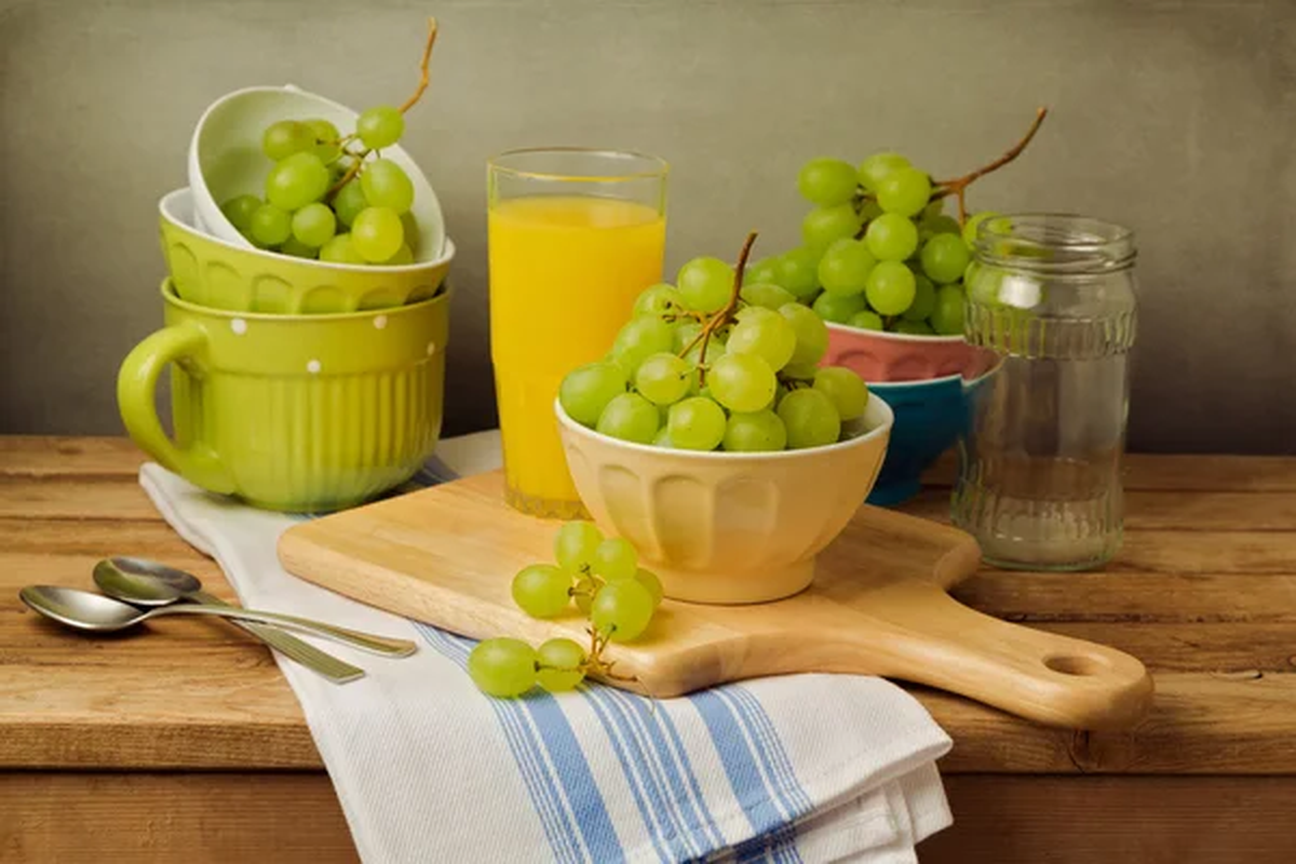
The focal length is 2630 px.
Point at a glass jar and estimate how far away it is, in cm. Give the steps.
Pixel: (1048, 392)
Edge pixels: (1040, 569), (1057, 219)
Apparent size = sqrt((1057 - 1040)**2 + (569 - 219)**2) = 350 px
Real size ~ 13.6 cm
Depth = focal length * real size / apparent size = 2630 * 13.6 / 350 = 102.2 cm
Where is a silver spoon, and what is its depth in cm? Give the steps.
Pixel: (130, 616)
Edge pixels: (18, 595), (415, 646)
Apparent size = sqrt((415 - 18)**2 + (646 - 595)**2) = 400 px
Real size ~ 14.1 cm
Depth = focal length * real size / apparent size = 2630 * 14.1 / 400 = 92.7 cm
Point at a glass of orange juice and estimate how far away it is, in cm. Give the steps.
Pixel: (562, 292)
Edge pixels: (519, 508), (588, 150)
Apparent size = sqrt((588 - 519)**2 + (508 - 150)**2) = 365 px
Real size ~ 13.7 cm
Depth = focal length * real size / apparent size = 2630 * 13.7 / 365 = 98.7 cm
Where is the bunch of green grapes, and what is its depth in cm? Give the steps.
Pixel: (718, 370)
Edge pixels: (571, 372), (862, 381)
Apparent size = sqrt((862 - 571)**2 + (381 - 372)**2) = 291 px
Real size ~ 10.0 cm
Depth = focal length * real size / apparent size = 2630 * 10.0 / 291 = 90.4 cm
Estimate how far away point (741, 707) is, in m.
0.872
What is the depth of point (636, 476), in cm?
89.7
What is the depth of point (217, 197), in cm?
105.3
